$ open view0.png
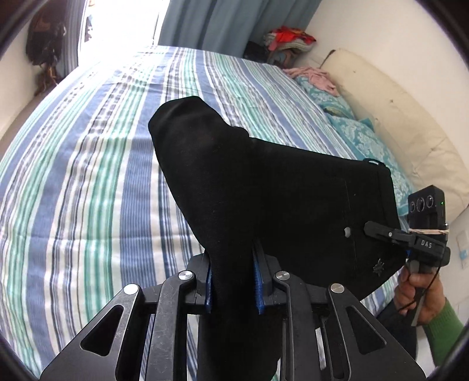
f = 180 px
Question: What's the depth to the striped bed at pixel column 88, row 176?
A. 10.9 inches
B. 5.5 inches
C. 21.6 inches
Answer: A

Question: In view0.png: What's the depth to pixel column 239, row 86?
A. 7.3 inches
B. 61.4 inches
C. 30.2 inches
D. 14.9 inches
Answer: C

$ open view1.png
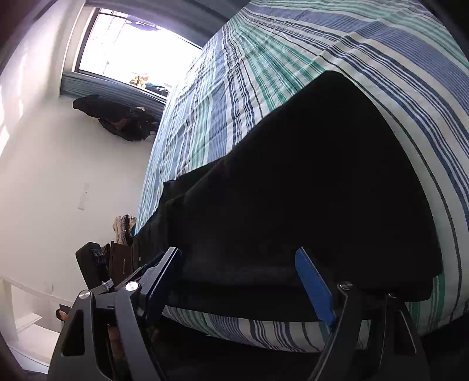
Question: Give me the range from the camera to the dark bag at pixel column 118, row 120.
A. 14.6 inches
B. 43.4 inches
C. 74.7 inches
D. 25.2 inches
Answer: C

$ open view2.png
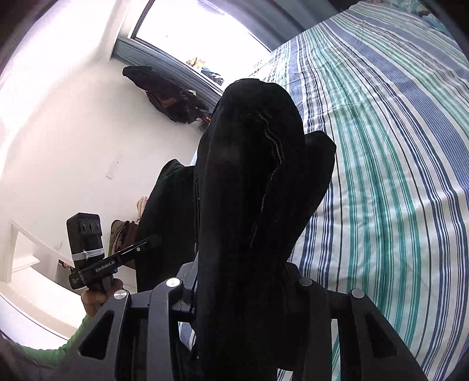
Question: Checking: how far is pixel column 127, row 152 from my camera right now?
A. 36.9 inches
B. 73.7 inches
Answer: B

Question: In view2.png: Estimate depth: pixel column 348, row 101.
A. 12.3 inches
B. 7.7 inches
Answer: A

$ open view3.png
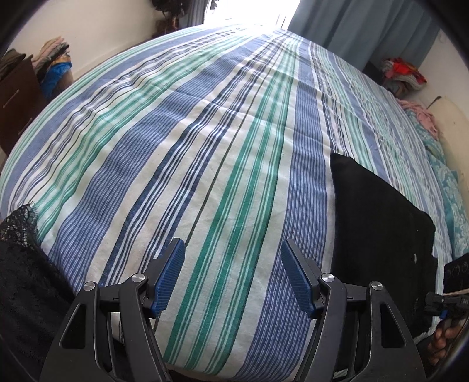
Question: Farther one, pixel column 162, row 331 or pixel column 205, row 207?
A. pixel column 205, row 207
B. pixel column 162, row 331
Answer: A

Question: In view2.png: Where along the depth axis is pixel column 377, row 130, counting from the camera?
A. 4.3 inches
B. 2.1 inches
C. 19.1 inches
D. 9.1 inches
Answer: D

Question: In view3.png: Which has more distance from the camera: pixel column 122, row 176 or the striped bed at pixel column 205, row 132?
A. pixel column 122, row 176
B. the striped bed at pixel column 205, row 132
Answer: B

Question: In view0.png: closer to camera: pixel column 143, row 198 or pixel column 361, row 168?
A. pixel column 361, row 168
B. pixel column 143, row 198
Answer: A

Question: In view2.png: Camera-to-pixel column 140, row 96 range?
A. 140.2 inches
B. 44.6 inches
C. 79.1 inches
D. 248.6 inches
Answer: C

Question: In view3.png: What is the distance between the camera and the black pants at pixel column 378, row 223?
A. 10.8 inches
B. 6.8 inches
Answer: B

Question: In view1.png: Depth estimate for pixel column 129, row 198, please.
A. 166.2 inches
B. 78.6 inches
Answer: B

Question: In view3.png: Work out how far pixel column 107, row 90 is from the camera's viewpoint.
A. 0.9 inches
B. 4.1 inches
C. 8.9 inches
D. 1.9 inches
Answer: C

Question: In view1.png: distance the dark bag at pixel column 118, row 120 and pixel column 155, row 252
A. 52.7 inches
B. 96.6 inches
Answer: B

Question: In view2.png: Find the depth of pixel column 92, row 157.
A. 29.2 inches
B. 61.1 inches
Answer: B

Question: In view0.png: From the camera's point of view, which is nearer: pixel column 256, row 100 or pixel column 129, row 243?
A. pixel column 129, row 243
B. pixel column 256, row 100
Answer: A

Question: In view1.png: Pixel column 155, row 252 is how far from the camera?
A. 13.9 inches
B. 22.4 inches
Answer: A

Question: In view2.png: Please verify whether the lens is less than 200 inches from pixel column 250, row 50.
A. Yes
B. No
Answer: A

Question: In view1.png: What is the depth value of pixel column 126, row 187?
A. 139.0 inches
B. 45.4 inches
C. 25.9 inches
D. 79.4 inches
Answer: D

